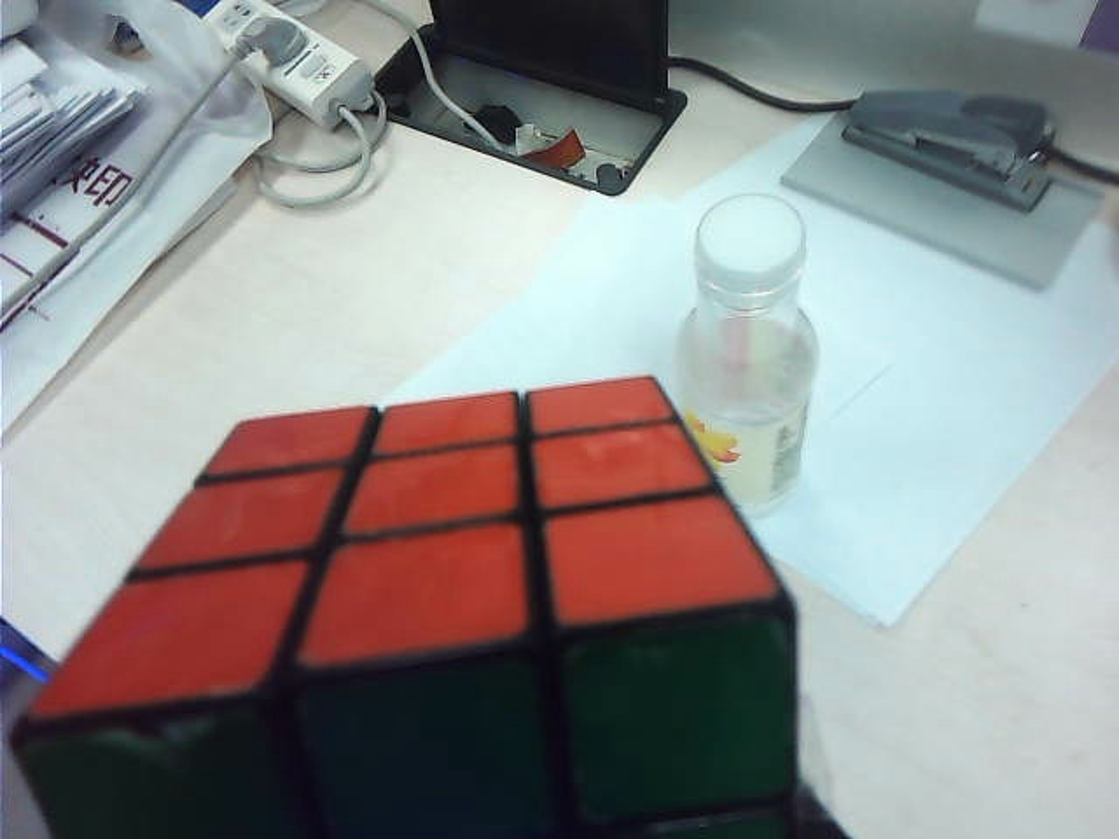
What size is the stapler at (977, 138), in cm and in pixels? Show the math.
Actual span ≈ 12.5 cm
Opposite edges: (862, 95), (1043, 163)
Span in pixels = √((1043 − 862)² + (163 − 95)²) = 193 px
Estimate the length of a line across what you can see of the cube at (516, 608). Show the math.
Actual span ≈ 6.1 cm
Opposite edges: (104, 608), (792, 608)
Span in pixels = 792 − 104 = 688 px
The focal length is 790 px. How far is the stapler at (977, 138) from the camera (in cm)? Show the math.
Distance from the camera = focal length × actual span ÷ span in pixels = 790 × 12.5 ÷ 193 = 51.2 cm
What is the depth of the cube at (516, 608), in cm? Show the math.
Distance from the camera = focal length × actual span ÷ span in pixels = 790 × 6.1 ÷ 688 = 7.0 cm
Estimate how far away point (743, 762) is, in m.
0.07
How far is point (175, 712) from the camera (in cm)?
6.1
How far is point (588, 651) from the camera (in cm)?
6.4
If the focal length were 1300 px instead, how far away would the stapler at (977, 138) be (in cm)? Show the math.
Distance from the camera = focal length × actual span ÷ span in pixels = 1300 × 12.5 ÷ 193 = 84.2 cm
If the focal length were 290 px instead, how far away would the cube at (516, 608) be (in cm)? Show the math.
Distance from the camera = focal length × actual span ÷ span in pixels = 290 × 6.1 ÷ 688 = 2.6 cm
